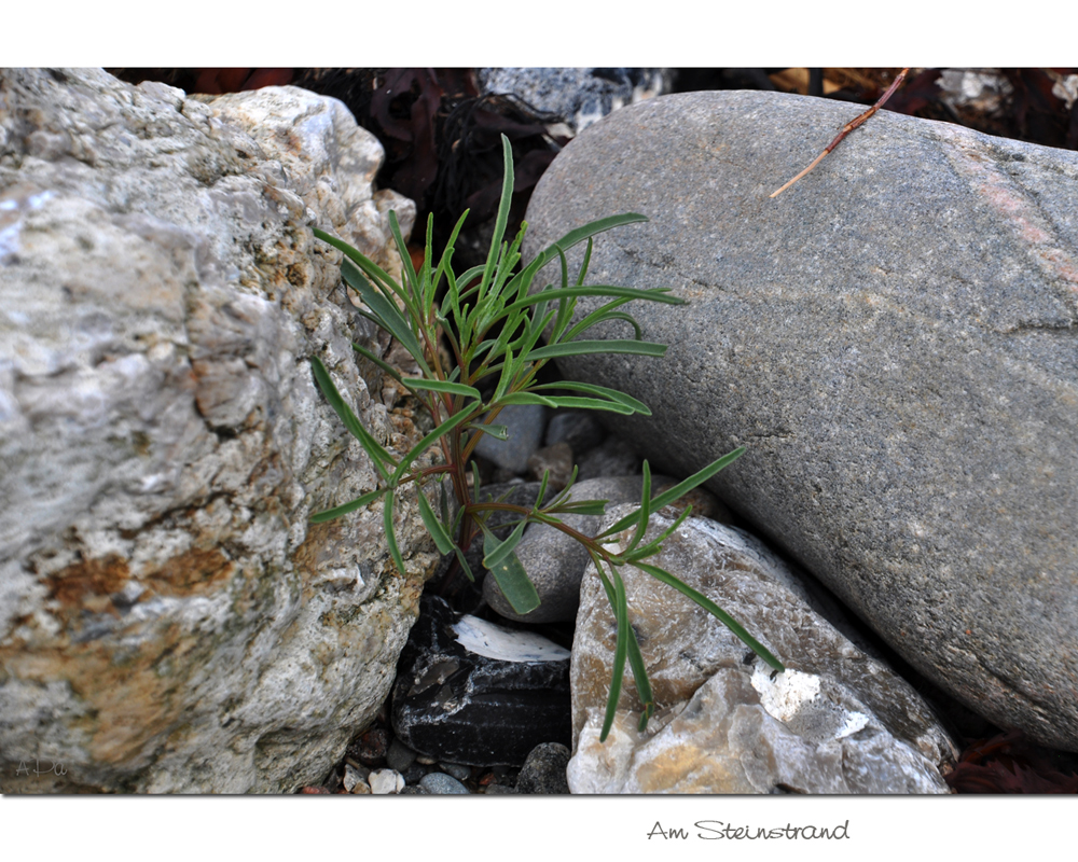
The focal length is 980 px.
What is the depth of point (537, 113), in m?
0.512
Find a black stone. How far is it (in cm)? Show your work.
Pixel: (474, 696)
Edge pixels: (399, 666), (569, 737)
Size in the image = sqrt((569 - 399)^2 + (737 - 666)^2) = 184 px
Real size: about 6.5 cm
Depth = focal length * real size / size in the image = 980 * 6.5 / 184 = 34.6 cm
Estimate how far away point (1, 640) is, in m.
0.261
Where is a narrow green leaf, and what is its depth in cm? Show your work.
Pixel: (618, 648)
Edge pixels: (605, 740), (616, 572)
Size in the image = sqrt((616 - 605)^2 + (740 - 572)^2) = 168 px
Real size: about 5.0 cm
Depth = focal length * real size / size in the image = 980 * 5.0 / 168 = 29.2 cm
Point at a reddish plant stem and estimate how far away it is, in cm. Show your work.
Pixel: (848, 129)
Edge pixels: (771, 196), (909, 70)
Size in the image = sqrt((909 - 771)^2 + (196 - 70)^2) = 187 px
Real size: about 7.3 cm
Depth = focal length * real size / size in the image = 980 * 7.3 / 187 = 38.3 cm
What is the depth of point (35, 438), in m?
0.254
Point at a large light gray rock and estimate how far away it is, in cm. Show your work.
Pixel: (740, 690)
Edge pixels: (578, 625), (953, 761)
Size in the image = sqrt((953 - 578)^2 + (761 - 625)^2) = 399 px
Real size: about 13.1 cm
Depth = focal length * real size / size in the image = 980 * 13.1 / 399 = 32.2 cm
